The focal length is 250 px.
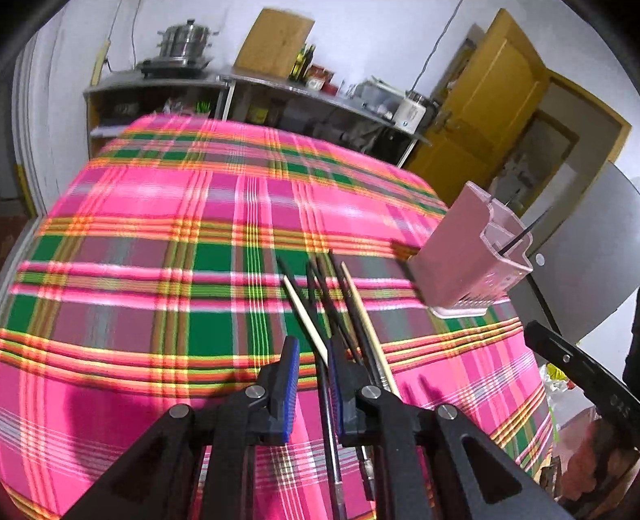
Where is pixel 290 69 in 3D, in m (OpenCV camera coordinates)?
(-0.160, -1.101, 1.120)

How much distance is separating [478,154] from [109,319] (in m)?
2.081

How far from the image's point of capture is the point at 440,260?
0.927 ft

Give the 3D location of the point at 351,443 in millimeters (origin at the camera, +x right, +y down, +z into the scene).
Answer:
(10, 54, 59)

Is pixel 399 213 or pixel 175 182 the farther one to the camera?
pixel 399 213

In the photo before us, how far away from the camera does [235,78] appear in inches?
32.61

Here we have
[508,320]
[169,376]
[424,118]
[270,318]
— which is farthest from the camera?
[424,118]

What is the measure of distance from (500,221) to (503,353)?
0.203 metres

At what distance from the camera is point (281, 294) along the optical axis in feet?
0.718

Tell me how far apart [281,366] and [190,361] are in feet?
0.336

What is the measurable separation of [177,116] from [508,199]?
4.361 m

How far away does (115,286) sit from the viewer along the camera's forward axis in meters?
0.155

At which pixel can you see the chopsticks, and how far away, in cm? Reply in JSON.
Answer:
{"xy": [339, 315], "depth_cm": 22.5}

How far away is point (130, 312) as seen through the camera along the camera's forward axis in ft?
0.491

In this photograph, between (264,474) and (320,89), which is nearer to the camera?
(264,474)

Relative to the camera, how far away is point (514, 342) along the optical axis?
31.9 centimetres

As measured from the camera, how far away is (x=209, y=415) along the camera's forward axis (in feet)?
0.204

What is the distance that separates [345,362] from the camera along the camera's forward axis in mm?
93
